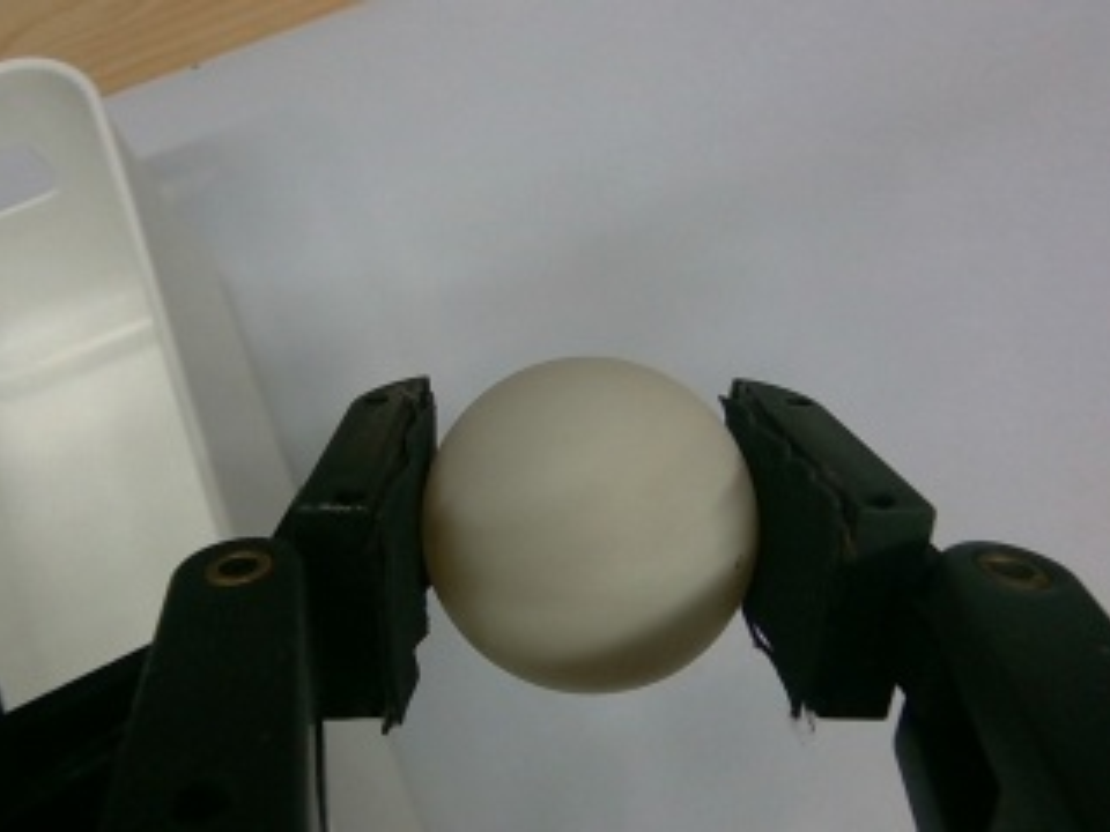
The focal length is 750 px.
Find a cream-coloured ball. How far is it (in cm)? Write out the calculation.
Position in the image: (587, 497)
Edges: (589, 358), (589, 691)
Apparent size = 691 - 358 = 333 px
Actual size: about 4.2 cm
Distance from the camera = focal length * actual size / apparent size = 750 * 4.2 / 333 = 9.5 cm
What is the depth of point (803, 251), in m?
0.27
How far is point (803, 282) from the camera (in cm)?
26.3
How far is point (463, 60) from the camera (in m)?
0.29
